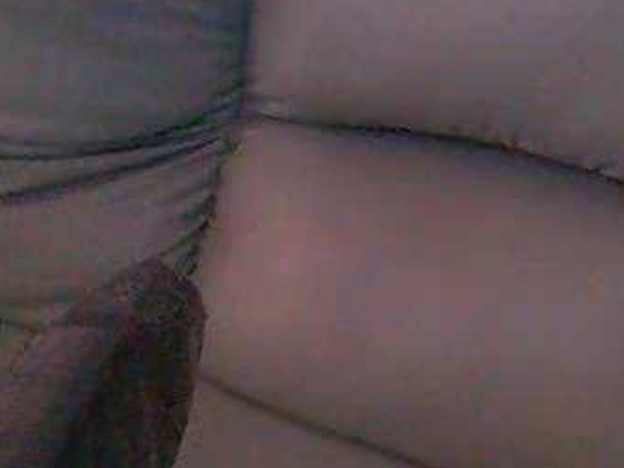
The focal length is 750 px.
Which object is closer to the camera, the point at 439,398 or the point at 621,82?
the point at 621,82

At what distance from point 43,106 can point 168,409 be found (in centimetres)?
63.2

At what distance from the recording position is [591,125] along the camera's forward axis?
0.514 m

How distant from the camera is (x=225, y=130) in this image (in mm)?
685

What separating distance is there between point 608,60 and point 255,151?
1.001 ft

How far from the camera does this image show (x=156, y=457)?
0.084 metres

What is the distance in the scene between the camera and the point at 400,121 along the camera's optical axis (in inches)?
23.47

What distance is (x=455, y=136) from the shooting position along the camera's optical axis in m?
0.587

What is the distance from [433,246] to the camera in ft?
1.875

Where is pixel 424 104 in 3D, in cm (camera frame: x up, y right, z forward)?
(9.8, 8.7, 57.3)

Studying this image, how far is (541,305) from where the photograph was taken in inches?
21.10

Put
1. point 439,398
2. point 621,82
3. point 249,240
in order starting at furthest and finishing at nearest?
point 249,240
point 439,398
point 621,82

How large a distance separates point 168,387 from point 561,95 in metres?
0.481

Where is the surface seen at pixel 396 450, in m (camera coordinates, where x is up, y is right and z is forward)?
(-0.171, 0.067, 0.582)

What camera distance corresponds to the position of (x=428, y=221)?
1.894ft

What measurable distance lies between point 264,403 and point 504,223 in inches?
9.85

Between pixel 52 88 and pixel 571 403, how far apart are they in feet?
1.618

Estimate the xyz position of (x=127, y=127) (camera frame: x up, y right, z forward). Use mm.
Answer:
(92, -158, 672)

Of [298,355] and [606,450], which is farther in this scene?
[298,355]

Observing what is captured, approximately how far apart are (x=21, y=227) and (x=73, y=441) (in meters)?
0.676

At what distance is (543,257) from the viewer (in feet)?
1.775

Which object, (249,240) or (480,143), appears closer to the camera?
(480,143)

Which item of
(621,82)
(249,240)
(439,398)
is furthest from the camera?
(249,240)
